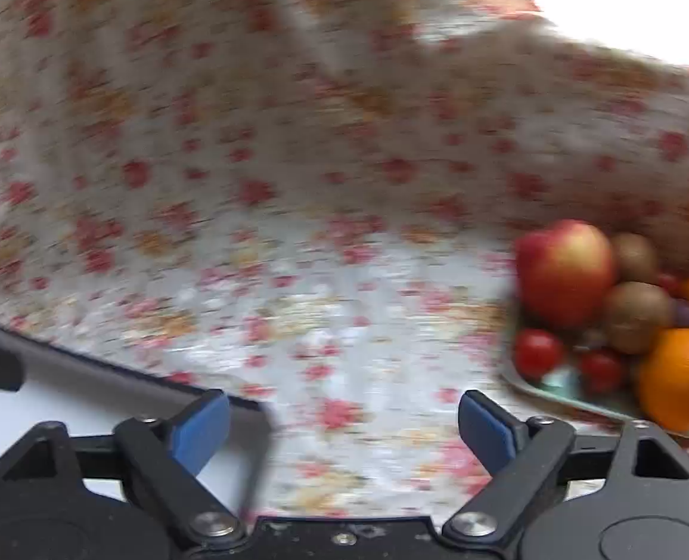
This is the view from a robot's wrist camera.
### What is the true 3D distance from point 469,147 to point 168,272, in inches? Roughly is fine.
11 inches or so.

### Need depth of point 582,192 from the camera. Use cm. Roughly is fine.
31 centimeters from the camera.

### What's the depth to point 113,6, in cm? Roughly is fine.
It's about 28 centimeters away.

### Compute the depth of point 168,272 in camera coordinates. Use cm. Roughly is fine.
It's roughly 37 centimeters from the lens.

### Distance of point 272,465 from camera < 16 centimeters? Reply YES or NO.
NO

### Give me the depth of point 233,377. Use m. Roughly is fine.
0.29 meters or so.

